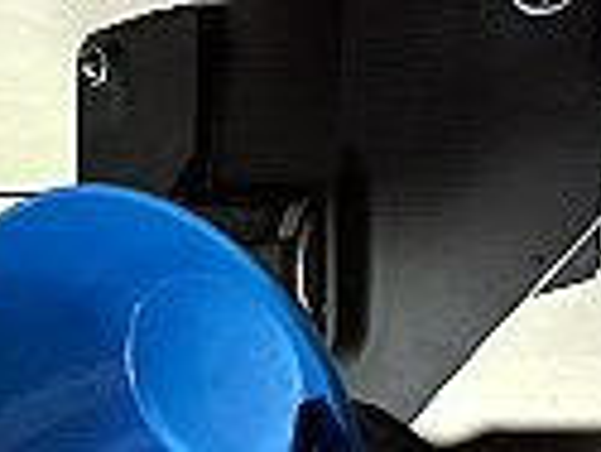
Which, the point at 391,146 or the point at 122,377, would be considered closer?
the point at 122,377

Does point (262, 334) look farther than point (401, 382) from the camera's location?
No

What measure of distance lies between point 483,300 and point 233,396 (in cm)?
32.1

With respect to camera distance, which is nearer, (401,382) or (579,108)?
(579,108)

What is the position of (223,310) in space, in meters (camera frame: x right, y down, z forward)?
(-0.030, 0.033, 0.169)

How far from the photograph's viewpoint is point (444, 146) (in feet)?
1.392

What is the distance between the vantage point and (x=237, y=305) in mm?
166

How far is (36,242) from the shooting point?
0.156 meters

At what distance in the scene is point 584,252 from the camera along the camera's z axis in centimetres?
39.9

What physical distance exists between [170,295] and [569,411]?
0.725 m

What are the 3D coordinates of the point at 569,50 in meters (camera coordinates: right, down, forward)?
(0.224, -0.147, 0.380)

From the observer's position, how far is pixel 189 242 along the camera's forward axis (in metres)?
0.154

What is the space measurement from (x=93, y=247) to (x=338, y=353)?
357 millimetres

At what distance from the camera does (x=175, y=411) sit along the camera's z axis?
0.181m

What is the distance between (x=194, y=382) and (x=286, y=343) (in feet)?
0.156

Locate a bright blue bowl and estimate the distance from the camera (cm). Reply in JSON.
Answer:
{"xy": [132, 339], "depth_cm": 18.4}

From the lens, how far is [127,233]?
15.4 cm

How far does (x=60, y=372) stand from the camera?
175 millimetres
